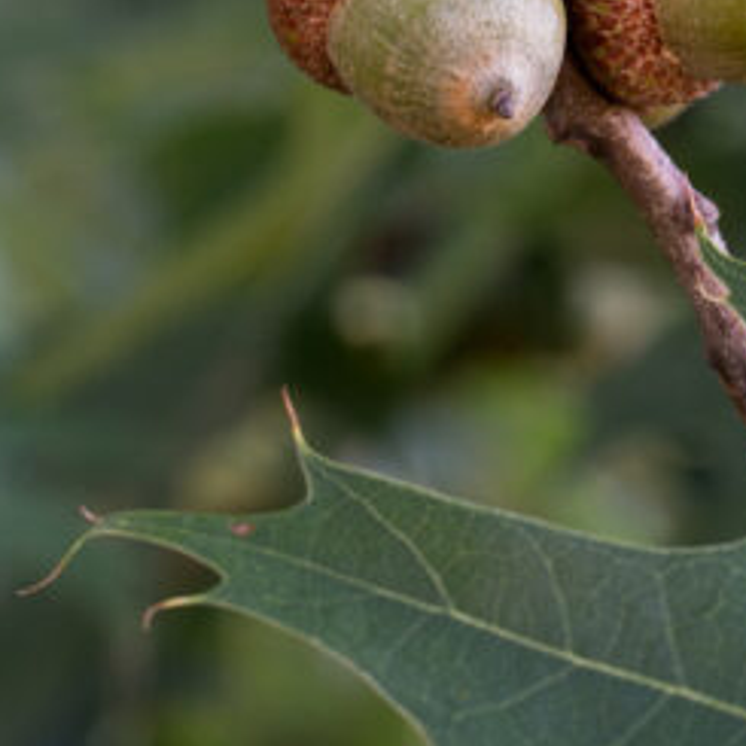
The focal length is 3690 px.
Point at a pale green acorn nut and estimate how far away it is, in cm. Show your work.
Position in the image: (452, 35)
Edges: (330, 44), (564, 25)
Apparent size = √((564 − 330)² + (44 − 25)²) = 235 px
Actual size ≈ 1.3 cm
Depth = focal length × actual size / apparent size = 3690 × 1.3 / 235 = 20.4 cm
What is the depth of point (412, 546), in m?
0.205
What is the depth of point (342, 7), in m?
0.206
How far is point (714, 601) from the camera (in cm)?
20.8
